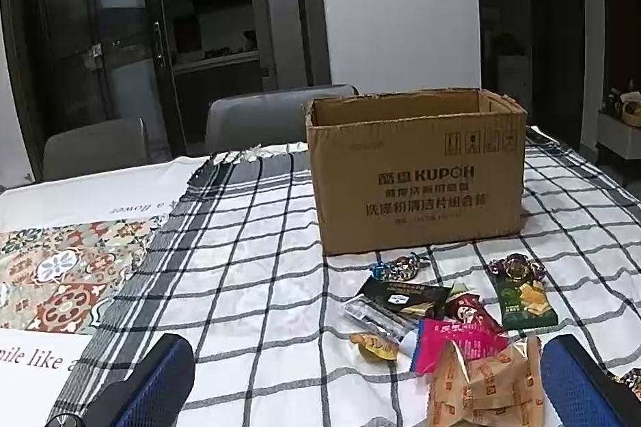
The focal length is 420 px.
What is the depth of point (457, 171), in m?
0.435
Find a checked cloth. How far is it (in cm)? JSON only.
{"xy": [251, 231], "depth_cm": 54.6}
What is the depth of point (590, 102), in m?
2.542
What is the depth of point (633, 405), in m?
0.068
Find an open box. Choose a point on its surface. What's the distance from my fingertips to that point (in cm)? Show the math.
Where the fingertips would meet: pixel (366, 327), depth ≈ 13.1 cm
Open box: pixel (417, 171), depth ≈ 43.1 cm
Ahead = object depth - fingertip depth = 43.1 - 13.1 = 30.0 cm
Right of the fingertips ≈ 5.1 cm
Down from the fingertips ≈ -8.3 cm
Total distance = √(ahead² + right² + down²) = √(30.0² + 5.1² + (-8.3)²) = 31.5 cm
